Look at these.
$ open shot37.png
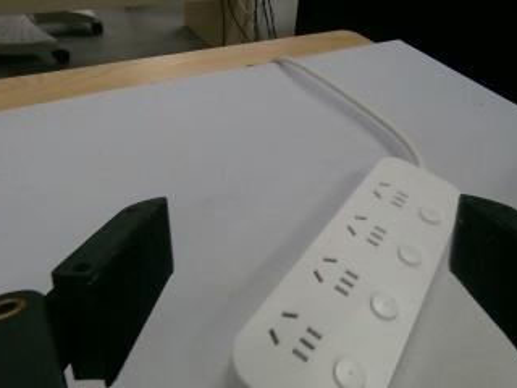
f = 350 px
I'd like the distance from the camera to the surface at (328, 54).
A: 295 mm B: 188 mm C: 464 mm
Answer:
C
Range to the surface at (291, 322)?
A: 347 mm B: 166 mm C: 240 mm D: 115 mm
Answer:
B
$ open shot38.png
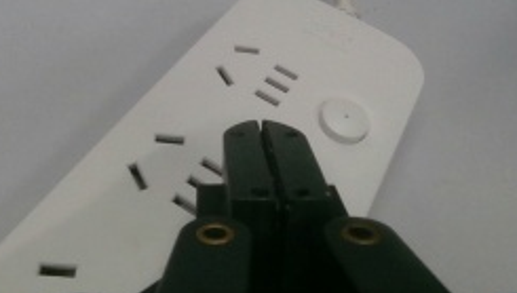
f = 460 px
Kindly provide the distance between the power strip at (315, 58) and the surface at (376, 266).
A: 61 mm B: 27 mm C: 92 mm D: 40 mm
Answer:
C
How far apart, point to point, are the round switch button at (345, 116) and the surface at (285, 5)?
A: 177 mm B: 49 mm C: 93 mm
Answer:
B
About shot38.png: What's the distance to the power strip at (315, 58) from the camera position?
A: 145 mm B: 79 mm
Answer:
A
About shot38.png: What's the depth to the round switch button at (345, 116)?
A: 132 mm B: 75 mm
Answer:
A
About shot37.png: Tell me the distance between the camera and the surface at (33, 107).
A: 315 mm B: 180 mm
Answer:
A
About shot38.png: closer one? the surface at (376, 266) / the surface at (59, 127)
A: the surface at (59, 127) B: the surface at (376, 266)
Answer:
B
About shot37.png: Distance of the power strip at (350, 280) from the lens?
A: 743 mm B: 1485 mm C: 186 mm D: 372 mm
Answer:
C
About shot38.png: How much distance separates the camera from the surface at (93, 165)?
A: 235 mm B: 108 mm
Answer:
B
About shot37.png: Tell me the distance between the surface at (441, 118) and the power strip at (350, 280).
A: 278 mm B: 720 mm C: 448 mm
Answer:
A
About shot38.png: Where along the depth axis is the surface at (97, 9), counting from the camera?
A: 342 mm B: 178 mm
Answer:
B
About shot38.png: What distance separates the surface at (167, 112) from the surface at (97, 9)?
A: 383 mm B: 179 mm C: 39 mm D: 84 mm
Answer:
D
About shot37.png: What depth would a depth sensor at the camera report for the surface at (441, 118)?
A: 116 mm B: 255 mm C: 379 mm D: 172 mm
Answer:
C
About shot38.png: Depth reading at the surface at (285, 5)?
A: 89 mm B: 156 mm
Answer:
B
